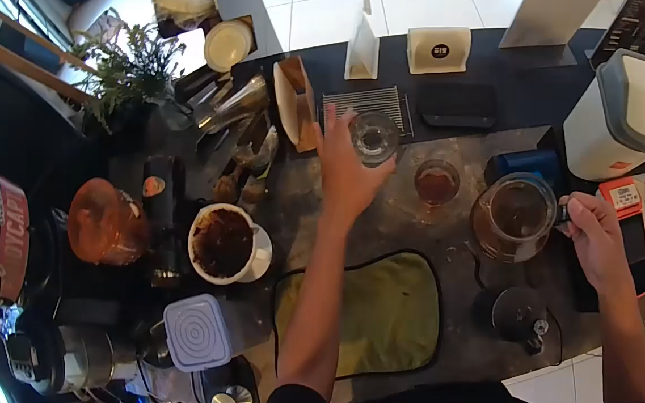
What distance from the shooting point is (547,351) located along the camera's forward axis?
1.687 ft

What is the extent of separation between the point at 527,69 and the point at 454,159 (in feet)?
1.084

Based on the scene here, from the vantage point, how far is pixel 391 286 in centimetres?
61.6

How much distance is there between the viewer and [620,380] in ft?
0.928

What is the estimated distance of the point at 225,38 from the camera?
549 mm

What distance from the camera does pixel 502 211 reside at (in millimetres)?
456

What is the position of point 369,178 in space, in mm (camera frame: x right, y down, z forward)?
(64, -32, 481)

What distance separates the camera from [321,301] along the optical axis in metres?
0.435

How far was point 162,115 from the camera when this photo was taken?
785mm

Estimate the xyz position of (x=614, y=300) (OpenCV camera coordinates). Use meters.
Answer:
(0.326, 0.127, 0.287)

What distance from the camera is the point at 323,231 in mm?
473

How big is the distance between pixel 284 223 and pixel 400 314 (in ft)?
0.950

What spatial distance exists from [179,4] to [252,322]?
0.547 meters

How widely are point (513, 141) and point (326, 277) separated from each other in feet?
1.600

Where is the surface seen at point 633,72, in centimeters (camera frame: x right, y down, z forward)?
(41.3, -17.2, 30.7)

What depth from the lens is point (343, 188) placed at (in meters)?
0.466
